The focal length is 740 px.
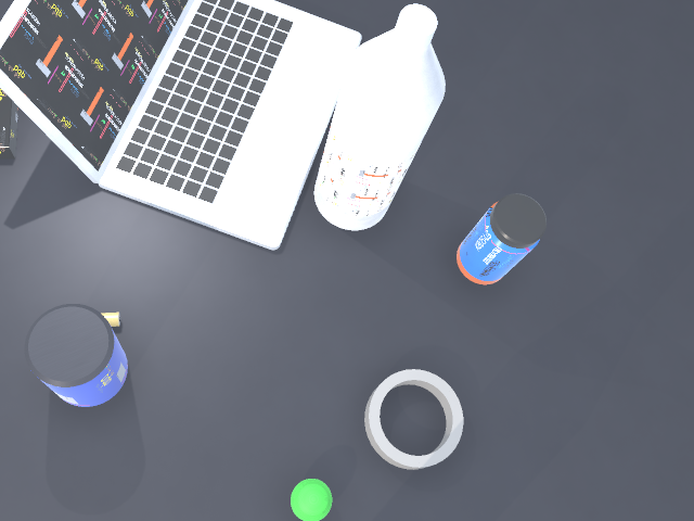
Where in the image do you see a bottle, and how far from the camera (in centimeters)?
[380, 121], 62.2 centimeters

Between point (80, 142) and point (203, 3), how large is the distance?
0.832 feet

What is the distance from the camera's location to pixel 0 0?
86.9 centimetres

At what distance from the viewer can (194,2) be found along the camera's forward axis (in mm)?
896

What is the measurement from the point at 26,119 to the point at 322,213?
344mm

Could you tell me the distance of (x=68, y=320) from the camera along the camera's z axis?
0.64m

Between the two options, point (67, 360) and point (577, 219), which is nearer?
point (67, 360)

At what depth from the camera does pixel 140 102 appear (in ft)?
2.75

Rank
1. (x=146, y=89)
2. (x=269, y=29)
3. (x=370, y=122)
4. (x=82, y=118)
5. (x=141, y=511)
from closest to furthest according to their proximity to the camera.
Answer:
(x=370, y=122)
(x=141, y=511)
(x=82, y=118)
(x=146, y=89)
(x=269, y=29)

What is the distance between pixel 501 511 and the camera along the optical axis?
0.75 metres

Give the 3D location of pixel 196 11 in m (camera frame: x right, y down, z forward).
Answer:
(-0.181, -0.300, 0.892)

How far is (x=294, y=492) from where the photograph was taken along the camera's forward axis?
70.2cm

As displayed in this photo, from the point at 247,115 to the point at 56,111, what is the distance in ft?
0.70

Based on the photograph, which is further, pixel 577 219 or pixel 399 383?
pixel 577 219

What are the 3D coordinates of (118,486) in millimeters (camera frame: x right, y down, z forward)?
(-217, 215, 705)

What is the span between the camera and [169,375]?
74.9 cm

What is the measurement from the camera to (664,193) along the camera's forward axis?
0.92m

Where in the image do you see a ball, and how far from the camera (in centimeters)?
(311,499), 69.0 centimeters

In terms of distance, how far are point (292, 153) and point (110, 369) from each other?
324mm

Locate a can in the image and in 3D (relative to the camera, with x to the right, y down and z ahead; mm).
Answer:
(76,355), at (-232, 81, 634)
